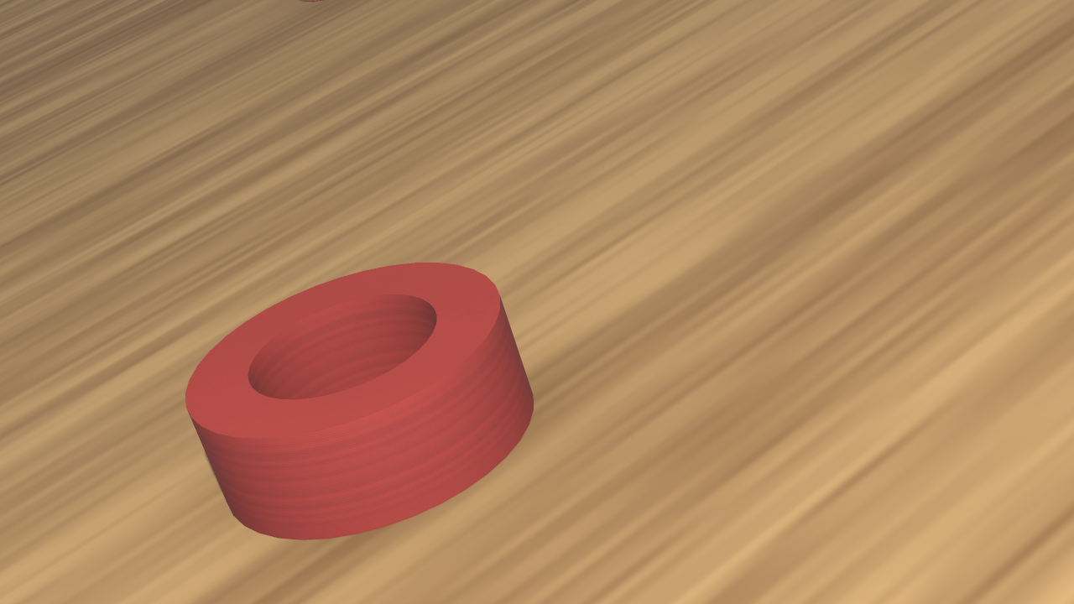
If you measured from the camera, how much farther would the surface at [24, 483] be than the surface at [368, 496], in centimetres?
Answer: 5.1 cm
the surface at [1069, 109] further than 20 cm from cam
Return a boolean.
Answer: True
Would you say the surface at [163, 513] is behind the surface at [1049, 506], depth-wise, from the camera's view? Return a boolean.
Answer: True
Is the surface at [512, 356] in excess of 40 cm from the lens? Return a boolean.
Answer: False
